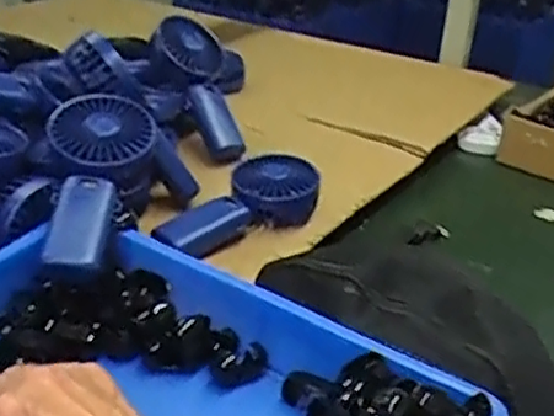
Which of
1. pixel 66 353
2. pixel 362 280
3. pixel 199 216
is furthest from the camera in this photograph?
pixel 199 216

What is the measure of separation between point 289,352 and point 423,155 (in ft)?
1.420

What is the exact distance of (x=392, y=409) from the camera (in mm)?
475

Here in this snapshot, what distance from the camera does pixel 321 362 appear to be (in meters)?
0.565

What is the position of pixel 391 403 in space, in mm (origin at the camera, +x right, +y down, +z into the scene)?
(69, 118, 475)

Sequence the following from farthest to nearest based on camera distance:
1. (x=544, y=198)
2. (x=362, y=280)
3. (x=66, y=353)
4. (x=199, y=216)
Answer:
(x=544, y=198) → (x=199, y=216) → (x=362, y=280) → (x=66, y=353)

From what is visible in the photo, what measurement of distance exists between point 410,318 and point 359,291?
0.044m

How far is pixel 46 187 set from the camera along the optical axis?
2.090ft

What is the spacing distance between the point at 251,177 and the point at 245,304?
0.202 metres

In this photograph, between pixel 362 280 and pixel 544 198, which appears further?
pixel 544 198

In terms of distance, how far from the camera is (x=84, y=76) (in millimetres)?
737

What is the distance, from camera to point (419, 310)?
59.0cm

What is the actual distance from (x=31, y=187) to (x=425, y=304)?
325mm

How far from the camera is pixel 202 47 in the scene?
90.7cm

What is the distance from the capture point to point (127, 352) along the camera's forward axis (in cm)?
57.1

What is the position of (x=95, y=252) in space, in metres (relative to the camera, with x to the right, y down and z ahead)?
(-0.133, 0.033, 0.576)

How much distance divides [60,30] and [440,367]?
1.189m

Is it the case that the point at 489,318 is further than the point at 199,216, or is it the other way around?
the point at 199,216

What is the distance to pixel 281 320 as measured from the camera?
57.3 centimetres

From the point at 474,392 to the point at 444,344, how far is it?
0.156ft

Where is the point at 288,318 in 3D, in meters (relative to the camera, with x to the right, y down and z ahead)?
(0.008, 0.080, 0.570)

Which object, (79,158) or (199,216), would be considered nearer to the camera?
(79,158)

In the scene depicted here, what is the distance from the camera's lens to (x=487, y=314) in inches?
23.11
